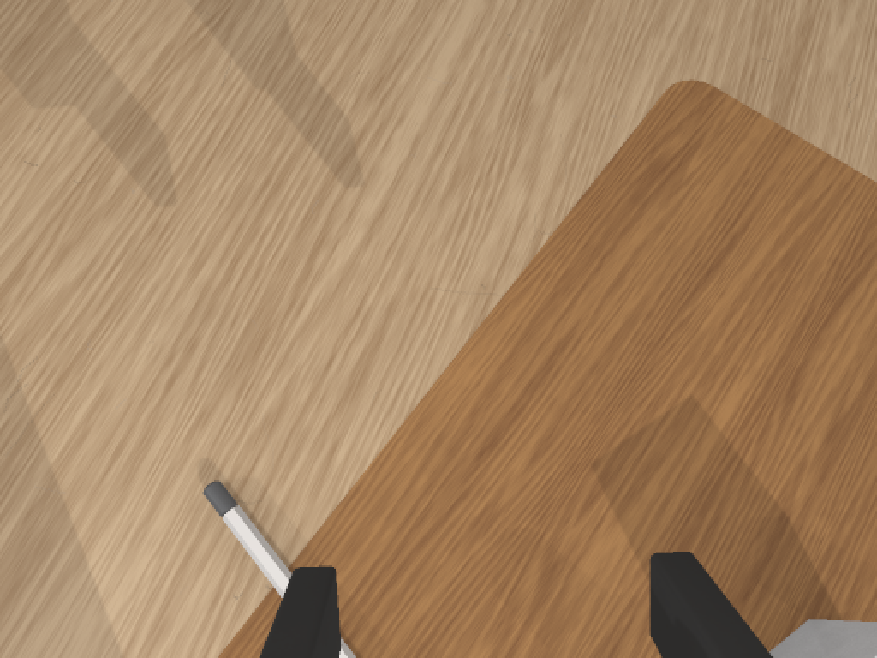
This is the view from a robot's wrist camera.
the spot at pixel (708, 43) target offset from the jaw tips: 127 millimetres to the right / 168 millimetres up / 234 millimetres forward
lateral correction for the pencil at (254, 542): Left
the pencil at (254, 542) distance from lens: 251 millimetres
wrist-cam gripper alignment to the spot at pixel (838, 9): 201 millimetres to the right / 189 millimetres up
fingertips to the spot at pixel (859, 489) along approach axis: 123 millimetres
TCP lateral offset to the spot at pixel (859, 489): 155 millimetres to the right
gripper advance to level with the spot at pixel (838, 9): 250 millimetres
